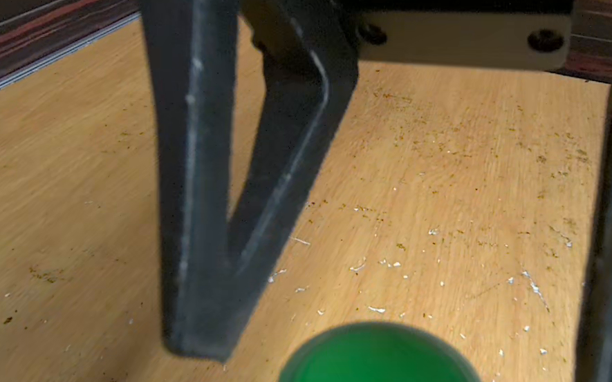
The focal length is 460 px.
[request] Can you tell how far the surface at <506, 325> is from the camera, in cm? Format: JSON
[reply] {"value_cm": 30}
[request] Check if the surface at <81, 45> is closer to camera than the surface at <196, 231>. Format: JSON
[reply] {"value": false}
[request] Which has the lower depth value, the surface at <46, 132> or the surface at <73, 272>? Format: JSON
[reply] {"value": "surface at <73, 272>"}
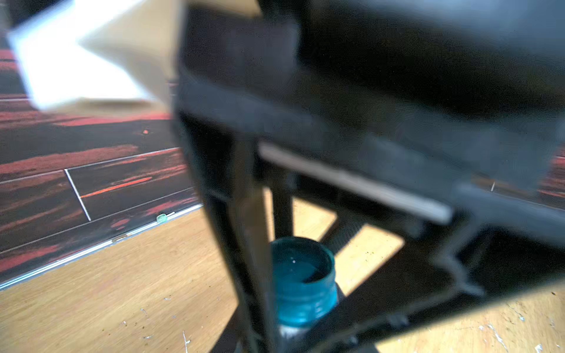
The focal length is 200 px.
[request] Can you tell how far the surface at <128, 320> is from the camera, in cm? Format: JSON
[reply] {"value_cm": 27}
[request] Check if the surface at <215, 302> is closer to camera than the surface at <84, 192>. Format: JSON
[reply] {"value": true}
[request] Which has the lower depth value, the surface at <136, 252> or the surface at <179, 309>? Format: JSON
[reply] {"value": "surface at <179, 309>"}
